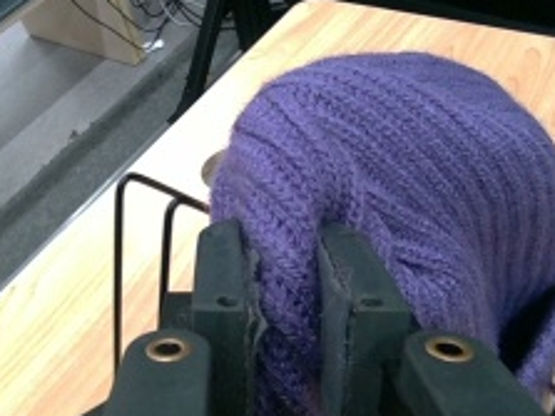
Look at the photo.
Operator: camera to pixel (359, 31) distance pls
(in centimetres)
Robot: Approx. 54.5 centimetres
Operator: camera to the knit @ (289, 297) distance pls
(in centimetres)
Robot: Approx. 9.4 centimetres
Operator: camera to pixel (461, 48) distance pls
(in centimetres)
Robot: Approx. 50.4 centimetres
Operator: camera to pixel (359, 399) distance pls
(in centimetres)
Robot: Approx. 8.1 centimetres
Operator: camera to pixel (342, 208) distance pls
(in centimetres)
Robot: Approx. 11.5 centimetres
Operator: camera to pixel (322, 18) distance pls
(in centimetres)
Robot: Approx. 57.0 centimetres
